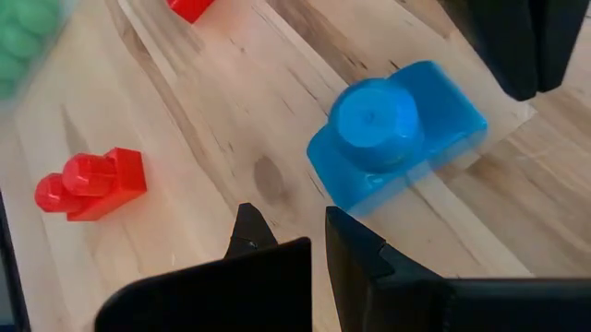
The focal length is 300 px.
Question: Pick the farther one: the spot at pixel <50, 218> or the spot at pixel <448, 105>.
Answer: The spot at pixel <50, 218>, I'd say.

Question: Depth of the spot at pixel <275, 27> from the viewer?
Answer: 178 mm, roughly.

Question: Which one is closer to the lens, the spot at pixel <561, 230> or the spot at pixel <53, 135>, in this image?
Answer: The spot at pixel <561, 230>, I think.

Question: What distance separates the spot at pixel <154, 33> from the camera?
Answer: About 229 mm from the camera.

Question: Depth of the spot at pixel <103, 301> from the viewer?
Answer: Estimated at 212 mm.

